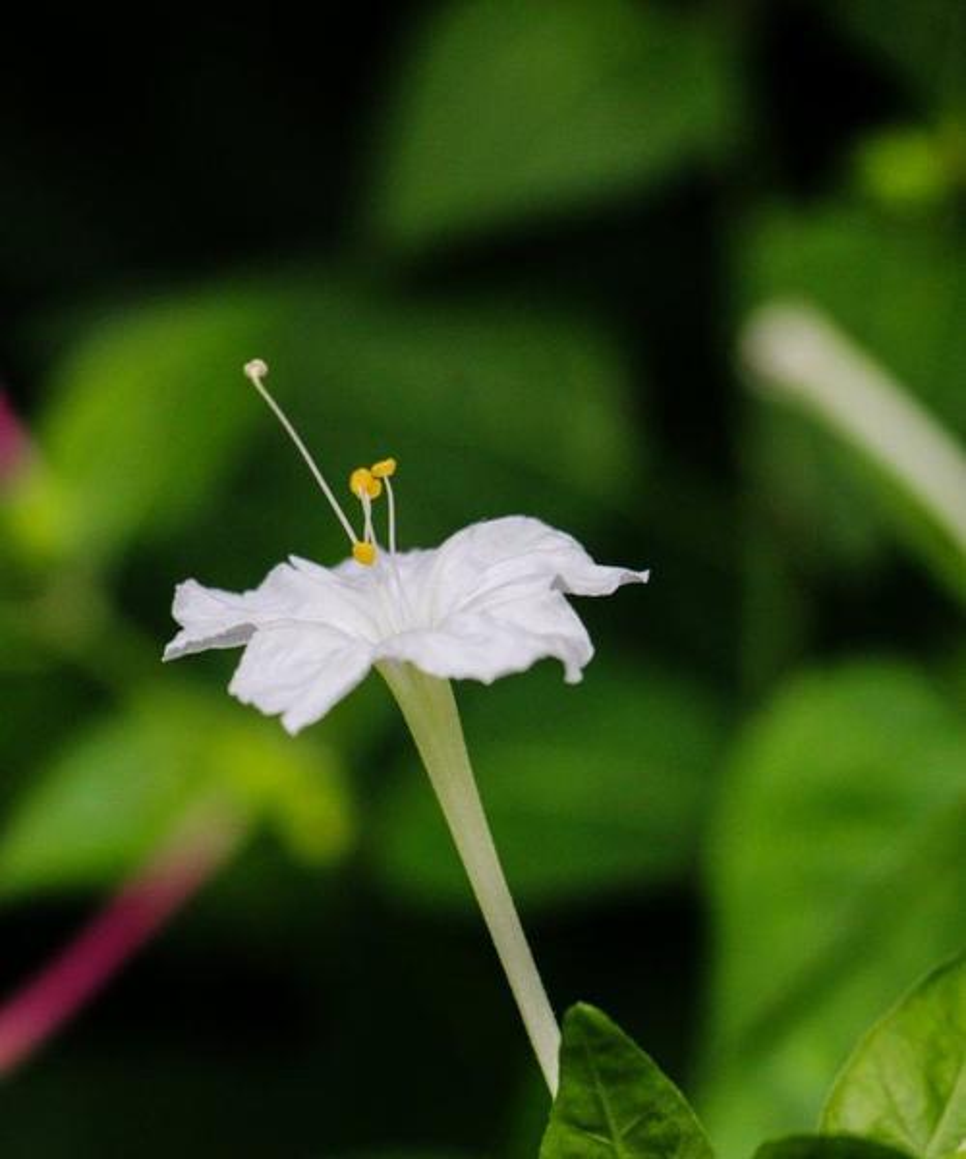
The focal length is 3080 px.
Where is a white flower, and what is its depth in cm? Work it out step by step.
Pixel: (414, 655)
Edge pixels: (246, 371), (553, 1090)
Size in pixels = √((553 - 246)² + (1090 - 371)²) = 782 px
Physical size ≈ 5.5 cm
Distance from the camera = focal length × physical size / size in pixels = 3080 × 5.5 / 782 = 21.7 cm
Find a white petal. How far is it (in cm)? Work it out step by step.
Pixel: (514, 566)
Edge pixels: (431, 568), (646, 572)
Size in pixels = √((646 - 431)² + (572 - 568)²) = 215 px
Physical size ≈ 1.5 cm
Distance from the camera = focal length × physical size / size in pixels = 3080 × 1.5 / 215 = 21.5 cm
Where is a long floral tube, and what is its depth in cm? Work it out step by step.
Pixel: (476, 847)
Edge pixels: (410, 665), (553, 1094)
Size in pixels = √((553 - 410)² + (1094 - 665)²) = 452 px
Physical size ≈ 3.1 cm
Distance from the camera = focal length × physical size / size in pixels = 3080 × 3.1 / 452 = 21.1 cm
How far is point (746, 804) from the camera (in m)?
0.30
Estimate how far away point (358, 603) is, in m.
0.22
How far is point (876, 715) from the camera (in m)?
0.32
